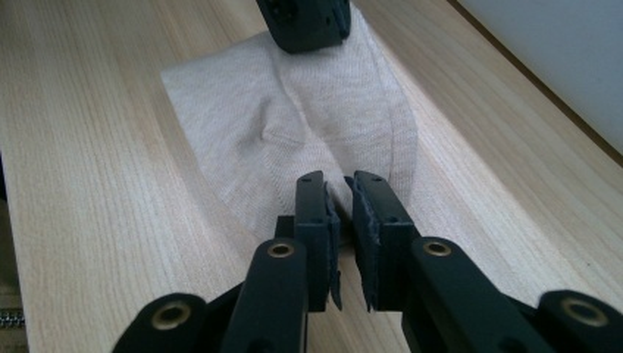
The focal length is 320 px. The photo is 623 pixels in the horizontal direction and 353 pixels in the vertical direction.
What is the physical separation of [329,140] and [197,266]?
6.6 centimetres

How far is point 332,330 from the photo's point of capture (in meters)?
0.105

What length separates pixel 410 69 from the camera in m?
0.148

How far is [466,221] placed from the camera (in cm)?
11.9

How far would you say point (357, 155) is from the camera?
0.097 meters

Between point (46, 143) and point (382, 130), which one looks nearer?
point (382, 130)

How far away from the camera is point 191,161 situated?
0.132 m

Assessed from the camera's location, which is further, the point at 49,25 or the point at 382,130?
the point at 49,25

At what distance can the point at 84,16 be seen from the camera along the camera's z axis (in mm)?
167

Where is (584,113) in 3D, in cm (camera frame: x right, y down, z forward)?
(11.0, -2.5, 12.8)

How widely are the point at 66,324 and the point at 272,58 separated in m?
0.115

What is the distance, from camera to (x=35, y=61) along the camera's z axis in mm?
156

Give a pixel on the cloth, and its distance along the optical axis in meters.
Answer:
(294, 125), 0.102 meters

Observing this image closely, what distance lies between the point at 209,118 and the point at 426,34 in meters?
0.117

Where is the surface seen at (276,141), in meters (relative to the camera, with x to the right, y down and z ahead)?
(-0.011, -0.011, 0.100)

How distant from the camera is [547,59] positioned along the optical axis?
0.427ft

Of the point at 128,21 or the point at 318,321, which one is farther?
the point at 128,21

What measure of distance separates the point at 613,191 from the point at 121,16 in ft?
0.781
